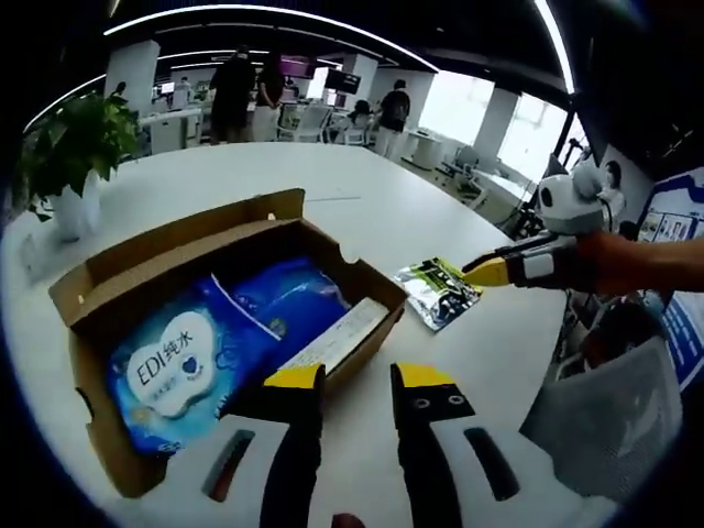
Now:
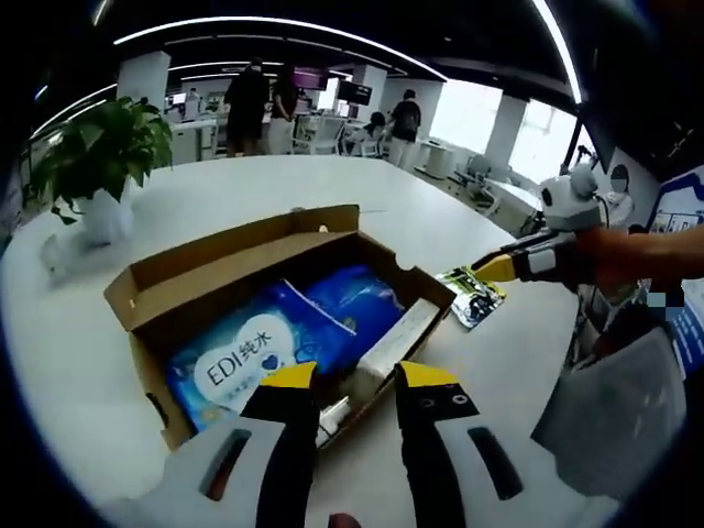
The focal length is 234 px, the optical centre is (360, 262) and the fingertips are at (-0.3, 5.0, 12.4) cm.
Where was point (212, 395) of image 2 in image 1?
[141, 395]
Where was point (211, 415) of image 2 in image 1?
[141, 415]
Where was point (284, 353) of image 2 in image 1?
[203, 355]
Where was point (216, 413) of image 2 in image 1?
[145, 413]
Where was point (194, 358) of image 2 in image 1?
[128, 355]
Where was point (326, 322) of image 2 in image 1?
[248, 324]
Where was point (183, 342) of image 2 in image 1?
[120, 338]
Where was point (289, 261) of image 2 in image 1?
[218, 252]
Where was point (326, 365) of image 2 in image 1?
[244, 373]
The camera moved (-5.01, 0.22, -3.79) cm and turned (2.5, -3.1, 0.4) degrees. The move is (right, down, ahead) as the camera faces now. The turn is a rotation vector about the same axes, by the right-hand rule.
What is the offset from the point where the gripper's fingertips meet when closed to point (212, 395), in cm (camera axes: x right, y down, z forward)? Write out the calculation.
In image 1: (141, 395)
Lens distortion: too large to triangulate
Depth ≈ 14.7 cm
Right of the camera ≈ -12.8 cm
Down from the camera ≈ 11.5 cm
From the fingertips = (right, down, depth) - fingertips = (-12.8, 11.5, 14.7) - (-0.3, 5.0, 12.4) = (-12.5, 6.5, 2.3) cm
Would the fingertips close on that exact spot? no
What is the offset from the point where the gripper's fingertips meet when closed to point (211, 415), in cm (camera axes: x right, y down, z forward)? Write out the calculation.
In image 1: (141, 415)
Lens distortion: too large to triangulate
Depth ≈ 13.3 cm
Right of the camera ≈ -12.4 cm
Down from the camera ≈ 12.7 cm
From the fingertips = (right, down, depth) - fingertips = (-12.4, 12.7, 13.3) - (-0.3, 5.0, 12.4) = (-12.1, 7.7, 0.9) cm
Would the fingertips close on that exact spot? no
